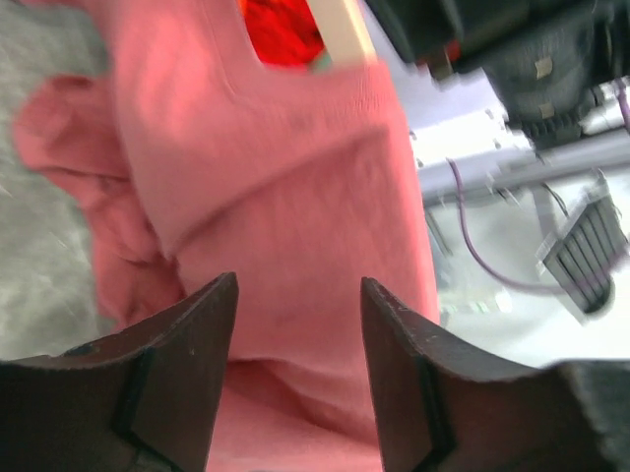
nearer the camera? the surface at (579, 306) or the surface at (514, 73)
The surface at (514, 73)
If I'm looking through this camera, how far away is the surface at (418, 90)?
75.7 centimetres
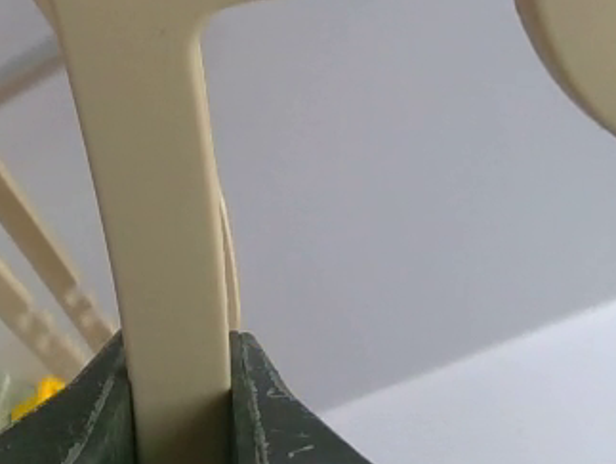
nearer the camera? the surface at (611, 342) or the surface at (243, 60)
The surface at (243, 60)
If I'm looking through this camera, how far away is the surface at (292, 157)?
72.2 centimetres
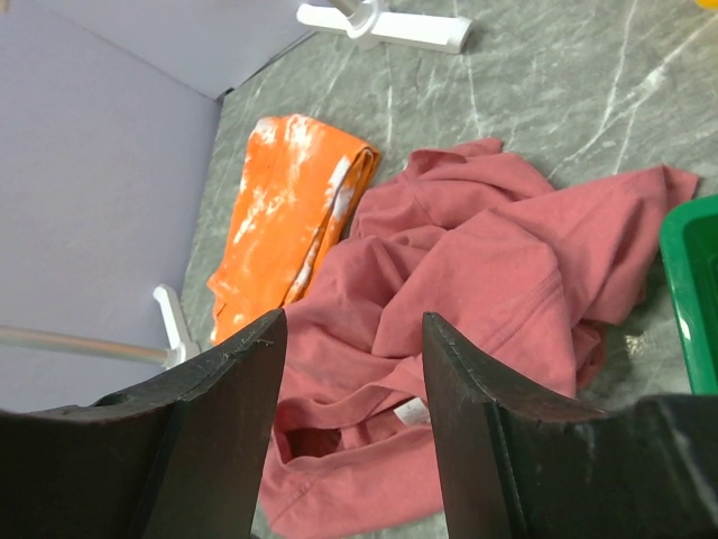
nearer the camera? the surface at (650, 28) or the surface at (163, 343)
The surface at (650, 28)
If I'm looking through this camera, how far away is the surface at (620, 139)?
33.2 centimetres
